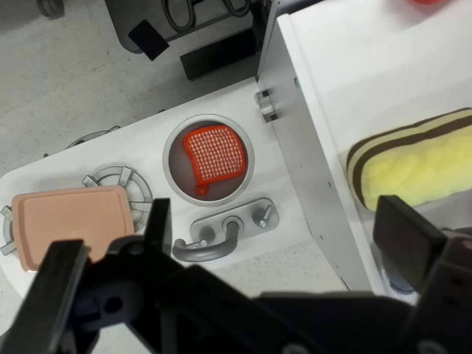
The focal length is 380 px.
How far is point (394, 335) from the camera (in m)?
0.082
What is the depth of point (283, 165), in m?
0.651
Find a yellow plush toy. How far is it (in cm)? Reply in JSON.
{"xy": [423, 162], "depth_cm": 22.4}
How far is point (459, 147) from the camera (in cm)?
22.1
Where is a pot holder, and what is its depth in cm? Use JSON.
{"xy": [213, 144], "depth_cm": 68.8}
